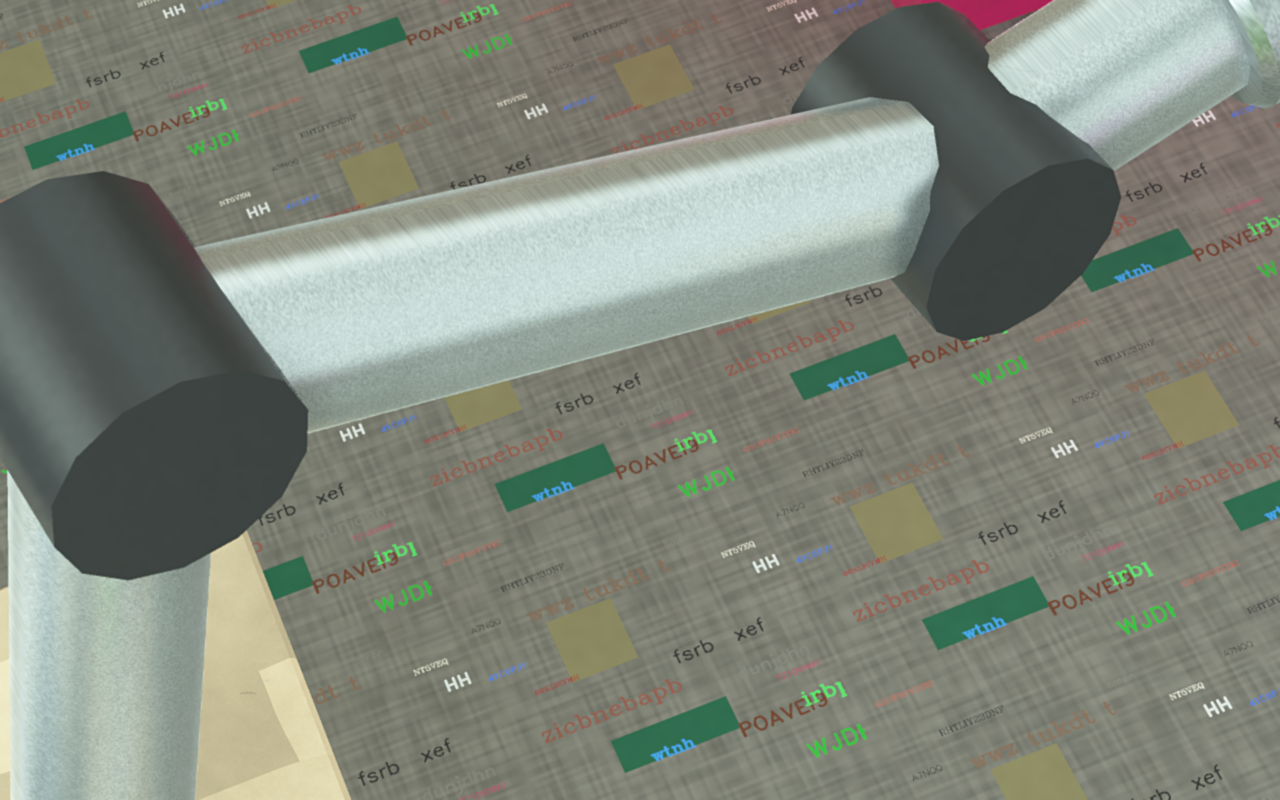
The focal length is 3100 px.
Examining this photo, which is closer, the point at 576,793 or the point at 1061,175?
the point at 1061,175

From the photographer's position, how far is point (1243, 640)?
1841 millimetres

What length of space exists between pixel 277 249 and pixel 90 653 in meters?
0.094

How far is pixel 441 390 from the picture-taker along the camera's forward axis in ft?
2.078

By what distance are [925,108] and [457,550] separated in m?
1.246

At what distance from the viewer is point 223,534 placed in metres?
0.607

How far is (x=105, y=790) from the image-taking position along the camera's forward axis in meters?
0.667

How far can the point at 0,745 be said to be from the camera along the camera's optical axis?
103.5cm

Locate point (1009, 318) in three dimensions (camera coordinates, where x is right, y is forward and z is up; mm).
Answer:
(87, 726, 19)

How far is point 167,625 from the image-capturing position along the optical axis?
63.4cm

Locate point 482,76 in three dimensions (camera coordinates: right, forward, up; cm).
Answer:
(-10.9, 215.2, 22.5)

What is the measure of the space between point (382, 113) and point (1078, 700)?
0.655m

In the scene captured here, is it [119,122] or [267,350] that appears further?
[119,122]

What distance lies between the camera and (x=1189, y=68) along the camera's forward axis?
71.1cm

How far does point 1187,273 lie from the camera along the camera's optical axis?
78.81 inches

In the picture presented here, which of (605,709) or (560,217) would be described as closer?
(560,217)

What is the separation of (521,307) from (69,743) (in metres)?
0.135

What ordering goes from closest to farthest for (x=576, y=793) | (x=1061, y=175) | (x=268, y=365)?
(x=268, y=365)
(x=1061, y=175)
(x=576, y=793)

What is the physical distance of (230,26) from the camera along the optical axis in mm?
2200

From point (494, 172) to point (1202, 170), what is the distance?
47.4 centimetres

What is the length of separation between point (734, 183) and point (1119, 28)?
0.349ft

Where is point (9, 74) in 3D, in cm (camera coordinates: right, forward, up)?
(-44.6, 219.1, 23.0)

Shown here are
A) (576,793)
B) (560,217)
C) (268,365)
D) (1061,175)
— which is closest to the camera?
(268,365)
